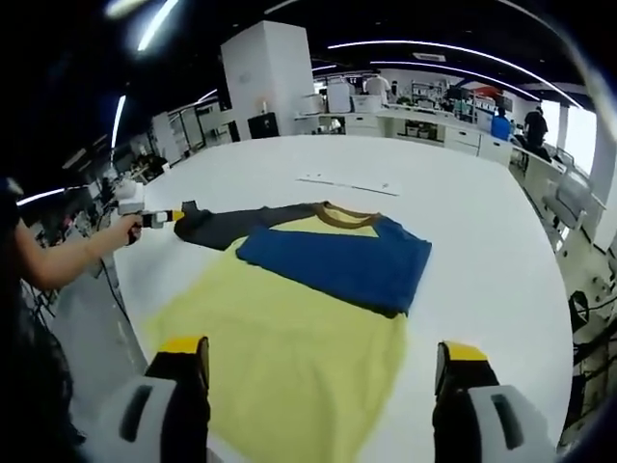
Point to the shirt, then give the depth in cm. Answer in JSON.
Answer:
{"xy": [290, 338], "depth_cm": 22.8}

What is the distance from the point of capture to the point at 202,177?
820 mm

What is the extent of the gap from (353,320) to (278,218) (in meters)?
0.272

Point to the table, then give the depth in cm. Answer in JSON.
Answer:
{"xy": [482, 241], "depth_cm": 30.2}

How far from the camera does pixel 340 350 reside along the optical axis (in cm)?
20.9

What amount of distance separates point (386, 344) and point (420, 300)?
0.265ft

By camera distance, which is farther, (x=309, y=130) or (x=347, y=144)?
(x=309, y=130)

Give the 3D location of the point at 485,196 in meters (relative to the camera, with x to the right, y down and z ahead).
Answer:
(0.468, -0.143, 0.420)

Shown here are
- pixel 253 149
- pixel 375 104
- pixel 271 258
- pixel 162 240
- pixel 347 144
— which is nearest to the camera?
pixel 271 258

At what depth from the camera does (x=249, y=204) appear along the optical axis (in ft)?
1.641

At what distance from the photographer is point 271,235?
1.239 ft

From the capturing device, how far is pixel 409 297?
0.239 meters

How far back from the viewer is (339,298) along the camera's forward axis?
26.2 centimetres

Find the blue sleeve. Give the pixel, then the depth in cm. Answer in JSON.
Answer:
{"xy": [337, 265], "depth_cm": 30.4}

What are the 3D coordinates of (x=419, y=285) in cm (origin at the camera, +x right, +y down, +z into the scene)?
(14.2, 5.5, 26.0)

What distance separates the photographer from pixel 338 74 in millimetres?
4466

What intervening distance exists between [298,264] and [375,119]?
2.264 metres

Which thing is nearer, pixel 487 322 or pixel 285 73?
pixel 487 322

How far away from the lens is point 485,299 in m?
0.217

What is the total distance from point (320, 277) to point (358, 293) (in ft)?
0.199
